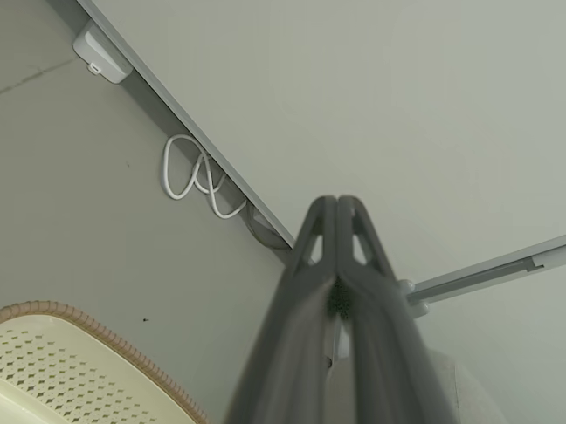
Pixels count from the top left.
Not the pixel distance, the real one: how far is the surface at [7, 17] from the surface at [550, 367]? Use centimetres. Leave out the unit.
129.9
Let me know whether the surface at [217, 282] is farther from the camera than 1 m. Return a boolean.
False
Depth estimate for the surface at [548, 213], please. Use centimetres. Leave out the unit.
73.3
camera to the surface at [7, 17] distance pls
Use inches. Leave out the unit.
25.4
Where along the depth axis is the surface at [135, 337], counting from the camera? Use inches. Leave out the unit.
24.8
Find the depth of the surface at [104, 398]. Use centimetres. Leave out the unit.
47.7
